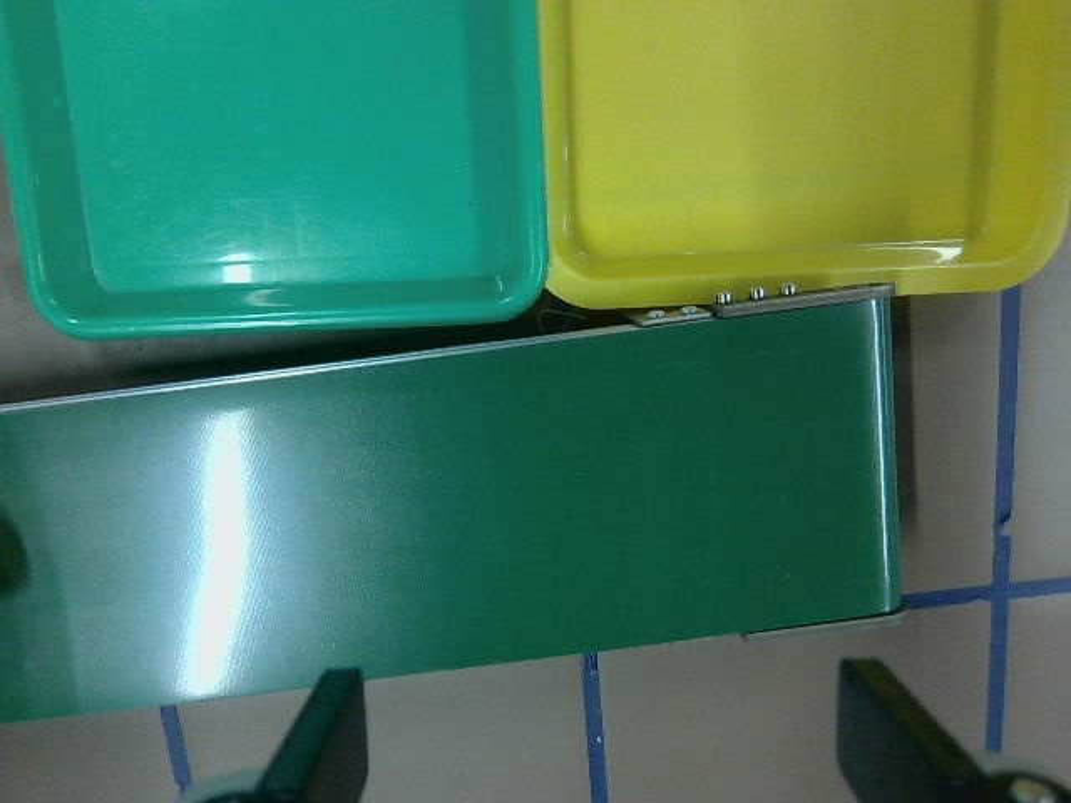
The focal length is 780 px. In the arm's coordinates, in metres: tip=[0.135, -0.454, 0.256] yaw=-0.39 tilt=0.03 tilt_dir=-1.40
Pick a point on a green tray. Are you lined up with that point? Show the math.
Green tray: pixel (322, 163)
Spot straight below the gripper: (558, 469)
Error right in the picture ≈ -0.112 m
Error up in the picture ≈ 0.145 m
Picture right, in the arm's axes = (cos(yaw), sin(yaw)) = (cos(-0.39), sin(-0.39)) = (0.925, -0.380)
Picture up, in the arm's axes = (-sin(yaw), cos(yaw)) = (0.380, 0.925)
Move = error right × picture right + error up × picture up = -0.112 × (0.925, -0.380) + 0.145 × (0.380, 0.925) = (-0.049, 0.177) m
New position = tip + move = (0.135, -0.454) + (-0.049, 0.177) = (0.086, -0.277) m
Length of the move = √((-0.049)² + 0.177²) = 0.184 m
Lined up (within 0.02 m)? 0.184 ≥ 0.02, so no
